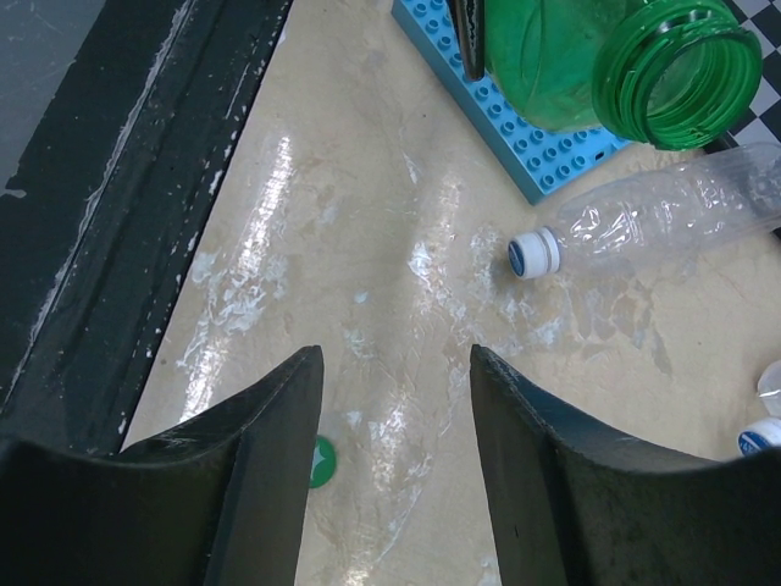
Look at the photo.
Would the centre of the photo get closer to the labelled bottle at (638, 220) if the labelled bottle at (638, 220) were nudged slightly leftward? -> yes
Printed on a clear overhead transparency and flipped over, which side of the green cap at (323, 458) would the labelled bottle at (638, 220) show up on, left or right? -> left
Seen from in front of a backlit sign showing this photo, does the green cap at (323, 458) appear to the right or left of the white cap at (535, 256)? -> left
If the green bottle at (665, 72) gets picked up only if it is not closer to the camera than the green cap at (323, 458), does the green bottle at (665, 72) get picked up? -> no
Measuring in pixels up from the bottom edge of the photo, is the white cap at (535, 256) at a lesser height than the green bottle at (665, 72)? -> yes
